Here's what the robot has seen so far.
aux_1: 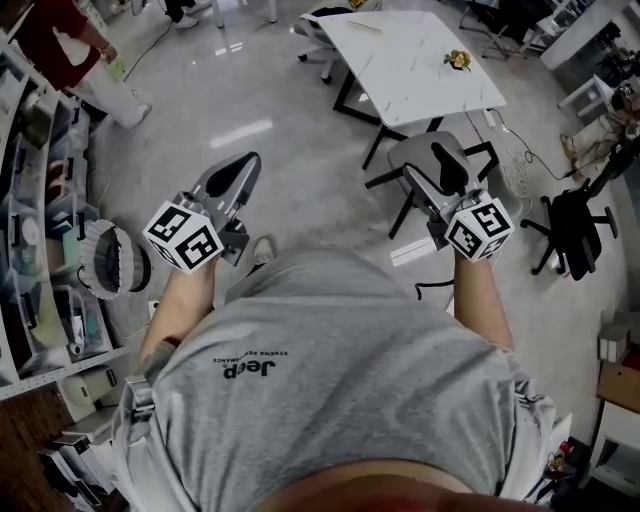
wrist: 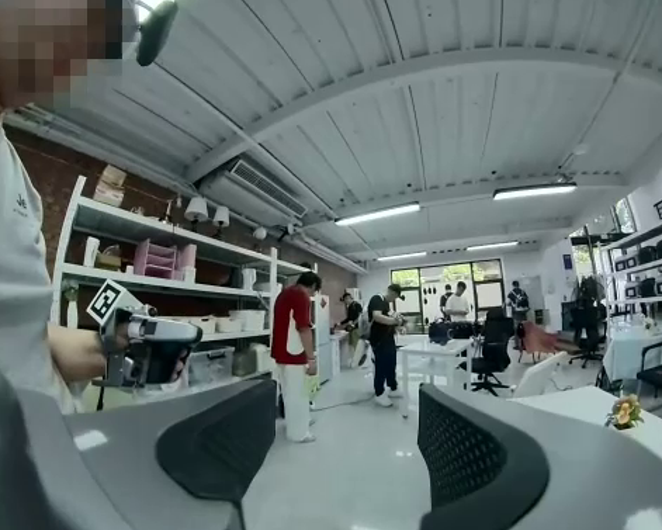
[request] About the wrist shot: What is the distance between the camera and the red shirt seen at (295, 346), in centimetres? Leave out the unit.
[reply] 159
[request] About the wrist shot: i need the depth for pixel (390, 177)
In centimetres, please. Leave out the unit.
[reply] 268
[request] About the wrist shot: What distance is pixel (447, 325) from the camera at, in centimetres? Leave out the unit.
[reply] 221
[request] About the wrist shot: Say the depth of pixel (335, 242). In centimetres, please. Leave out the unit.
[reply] 527
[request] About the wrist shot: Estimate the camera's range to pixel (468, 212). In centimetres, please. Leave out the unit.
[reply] 347
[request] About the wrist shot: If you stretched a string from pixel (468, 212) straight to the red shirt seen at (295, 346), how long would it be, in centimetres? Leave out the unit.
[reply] 378
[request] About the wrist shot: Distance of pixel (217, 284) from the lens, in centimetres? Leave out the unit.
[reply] 242
